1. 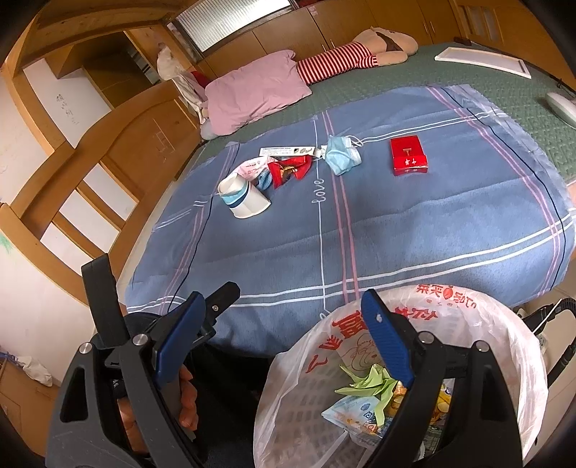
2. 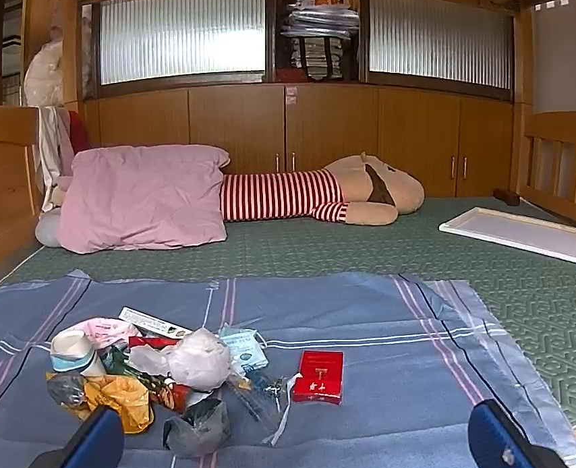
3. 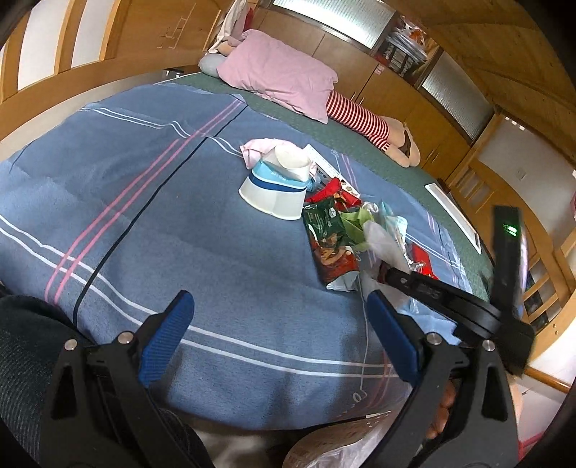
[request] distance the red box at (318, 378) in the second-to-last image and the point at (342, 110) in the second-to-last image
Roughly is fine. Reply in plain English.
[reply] The real-world distance between the red box at (318, 378) in the second-to-last image and the point at (342, 110) in the second-to-last image is approximately 136 centimetres.
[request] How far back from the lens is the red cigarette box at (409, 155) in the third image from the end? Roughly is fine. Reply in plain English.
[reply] From where the picture was taken, the red cigarette box at (409, 155) in the third image from the end is about 31 centimetres away.
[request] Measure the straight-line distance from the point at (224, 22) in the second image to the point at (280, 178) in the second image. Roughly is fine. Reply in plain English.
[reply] Between the point at (224, 22) in the second image and the point at (280, 178) in the second image, the distance is 78 centimetres.
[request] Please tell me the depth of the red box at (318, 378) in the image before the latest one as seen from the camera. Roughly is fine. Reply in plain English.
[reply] From the lens, the red box at (318, 378) in the image before the latest one is about 50 centimetres away.
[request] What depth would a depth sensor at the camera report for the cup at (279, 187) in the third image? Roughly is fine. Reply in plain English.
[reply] From the look of it, the cup at (279, 187) in the third image is 27 centimetres from the camera.
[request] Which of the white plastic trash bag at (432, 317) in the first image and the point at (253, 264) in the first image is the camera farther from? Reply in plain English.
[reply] Measured from the camera, the farther of the white plastic trash bag at (432, 317) in the first image and the point at (253, 264) in the first image is the point at (253, 264) in the first image.
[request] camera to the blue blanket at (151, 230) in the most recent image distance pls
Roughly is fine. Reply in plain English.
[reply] The scene depth at the blue blanket at (151, 230) in the most recent image is 20 centimetres.
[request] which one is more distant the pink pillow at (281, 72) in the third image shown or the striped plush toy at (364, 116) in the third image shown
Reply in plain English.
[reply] Of the pair the pink pillow at (281, 72) in the third image shown and the striped plush toy at (364, 116) in the third image shown, the one farther out is the striped plush toy.
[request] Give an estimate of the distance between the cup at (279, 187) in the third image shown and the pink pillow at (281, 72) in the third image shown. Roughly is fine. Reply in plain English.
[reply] distance from the cup at (279, 187) in the third image shown to the pink pillow at (281, 72) in the third image shown is roughly 76 centimetres
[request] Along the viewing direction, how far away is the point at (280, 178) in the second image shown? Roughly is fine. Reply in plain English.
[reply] The picture puts the point at (280, 178) in the second image shown at a depth of 140 centimetres.
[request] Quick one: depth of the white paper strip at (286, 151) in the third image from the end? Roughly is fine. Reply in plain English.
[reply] The white paper strip at (286, 151) in the third image from the end lies at roughly 46 centimetres from the camera.
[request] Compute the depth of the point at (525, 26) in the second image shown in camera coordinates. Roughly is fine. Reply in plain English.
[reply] The point at (525, 26) in the second image shown has a depth from the camera of 153 centimetres.
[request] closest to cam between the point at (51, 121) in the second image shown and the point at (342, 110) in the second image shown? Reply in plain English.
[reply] Comparing the point at (51, 121) in the second image shown with the point at (342, 110) in the second image shown, the nearer to the camera is the point at (51, 121) in the second image shown.
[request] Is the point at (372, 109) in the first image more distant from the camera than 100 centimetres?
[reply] no
